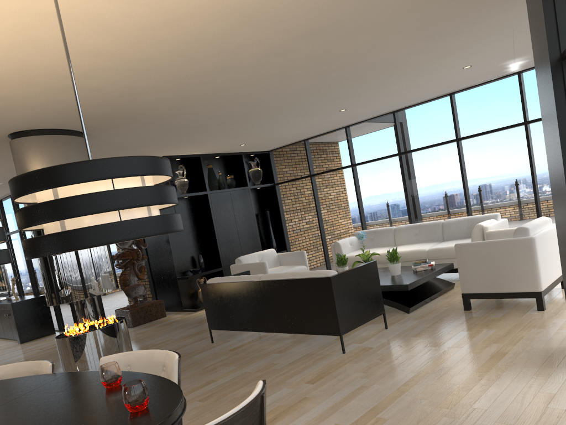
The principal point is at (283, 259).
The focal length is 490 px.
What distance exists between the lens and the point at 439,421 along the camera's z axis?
9.73 feet

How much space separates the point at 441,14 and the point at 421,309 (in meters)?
3.20

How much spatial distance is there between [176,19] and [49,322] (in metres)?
7.41

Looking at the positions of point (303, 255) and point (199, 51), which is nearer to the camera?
point (199, 51)

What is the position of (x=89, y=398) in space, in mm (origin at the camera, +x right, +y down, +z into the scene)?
(-854, 613, 2157)

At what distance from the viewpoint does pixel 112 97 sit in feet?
14.6

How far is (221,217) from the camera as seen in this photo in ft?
29.9

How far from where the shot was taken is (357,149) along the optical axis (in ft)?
28.8

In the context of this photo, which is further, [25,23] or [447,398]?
[447,398]

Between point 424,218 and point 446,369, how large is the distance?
15.6 ft

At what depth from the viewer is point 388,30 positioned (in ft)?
13.3

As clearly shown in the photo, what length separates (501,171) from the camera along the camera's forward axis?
719cm

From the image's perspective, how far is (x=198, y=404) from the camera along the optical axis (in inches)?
158

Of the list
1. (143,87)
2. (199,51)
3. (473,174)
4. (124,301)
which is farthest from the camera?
(124,301)

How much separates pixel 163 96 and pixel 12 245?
7.14m

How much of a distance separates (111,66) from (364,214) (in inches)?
235

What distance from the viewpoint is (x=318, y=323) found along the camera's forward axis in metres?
4.78

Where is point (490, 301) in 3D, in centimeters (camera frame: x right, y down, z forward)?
(236, 48, 554)

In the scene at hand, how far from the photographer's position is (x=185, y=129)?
6464 mm

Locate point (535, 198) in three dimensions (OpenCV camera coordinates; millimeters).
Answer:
(3579, -853, 6905)

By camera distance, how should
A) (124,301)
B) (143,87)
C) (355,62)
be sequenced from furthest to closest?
(124,301) > (355,62) > (143,87)

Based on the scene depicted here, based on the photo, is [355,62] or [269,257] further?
[269,257]

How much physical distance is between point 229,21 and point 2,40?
1393mm
